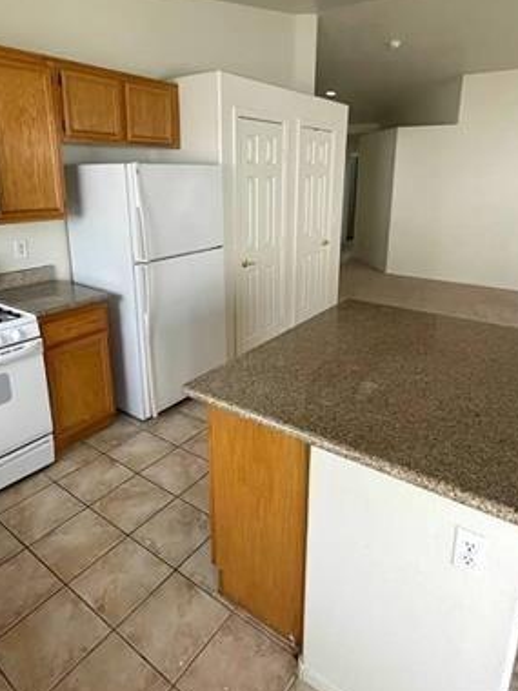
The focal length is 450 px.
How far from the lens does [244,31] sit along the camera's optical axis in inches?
140

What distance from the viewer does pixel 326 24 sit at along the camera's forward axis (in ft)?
13.3

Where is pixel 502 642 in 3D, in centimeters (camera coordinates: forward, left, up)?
(113, -55, -66)

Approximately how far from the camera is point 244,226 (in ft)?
11.1

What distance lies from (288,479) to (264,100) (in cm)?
284

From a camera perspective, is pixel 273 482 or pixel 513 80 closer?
pixel 273 482

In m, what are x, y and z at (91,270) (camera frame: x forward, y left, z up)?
(2.89, 1.08, 0.51)

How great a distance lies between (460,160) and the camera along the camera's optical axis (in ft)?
20.0

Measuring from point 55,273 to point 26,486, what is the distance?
1.30 metres

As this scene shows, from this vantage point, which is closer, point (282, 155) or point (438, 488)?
point (438, 488)

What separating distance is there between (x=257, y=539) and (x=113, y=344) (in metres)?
1.77

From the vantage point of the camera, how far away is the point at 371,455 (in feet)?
3.78

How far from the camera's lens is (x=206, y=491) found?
2464mm

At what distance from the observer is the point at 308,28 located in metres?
3.84

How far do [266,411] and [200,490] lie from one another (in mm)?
1298

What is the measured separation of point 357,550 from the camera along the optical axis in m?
1.33

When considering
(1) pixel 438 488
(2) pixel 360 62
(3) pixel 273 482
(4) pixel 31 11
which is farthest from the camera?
(2) pixel 360 62

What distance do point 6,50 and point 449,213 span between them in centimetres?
595

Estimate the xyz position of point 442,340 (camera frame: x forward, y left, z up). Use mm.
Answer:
(1900, -758, 34)

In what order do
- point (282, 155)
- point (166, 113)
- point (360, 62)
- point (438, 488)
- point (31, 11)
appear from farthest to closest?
1. point (360, 62)
2. point (282, 155)
3. point (166, 113)
4. point (31, 11)
5. point (438, 488)

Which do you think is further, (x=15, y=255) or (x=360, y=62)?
(x=360, y=62)

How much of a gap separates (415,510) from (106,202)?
231cm

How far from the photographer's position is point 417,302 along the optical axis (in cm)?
575
